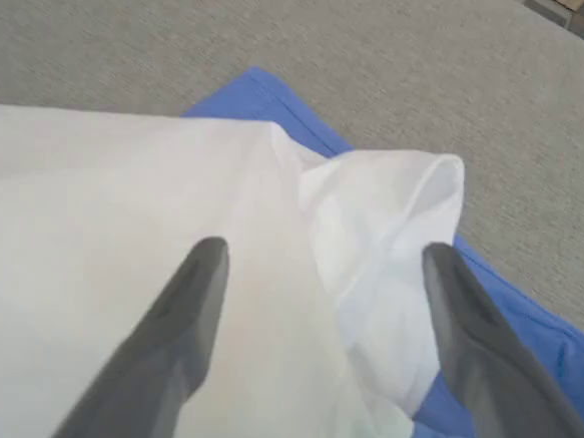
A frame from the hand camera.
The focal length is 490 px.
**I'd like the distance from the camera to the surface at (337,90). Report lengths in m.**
0.222 m, roughly.

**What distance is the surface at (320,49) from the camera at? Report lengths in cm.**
Depth: 22.8 cm.

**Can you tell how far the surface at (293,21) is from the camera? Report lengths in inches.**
It's about 9.1 in away.

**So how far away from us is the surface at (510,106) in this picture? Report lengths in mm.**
It's about 236 mm away.

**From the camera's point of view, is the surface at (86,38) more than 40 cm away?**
no

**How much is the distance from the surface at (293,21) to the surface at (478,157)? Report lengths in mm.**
I get 107 mm.

